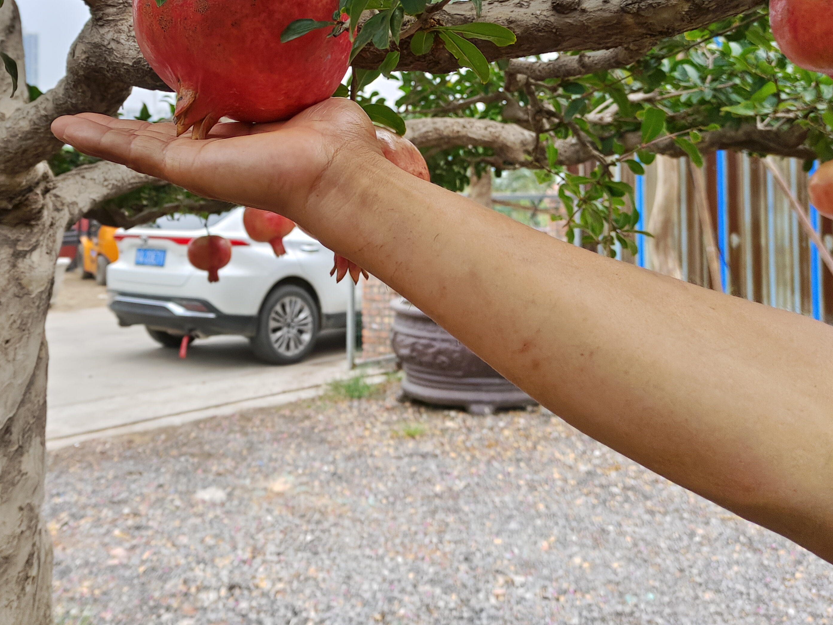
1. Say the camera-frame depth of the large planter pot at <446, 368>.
It's 4.96 metres away.
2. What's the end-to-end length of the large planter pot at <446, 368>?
0.70 metres or so.
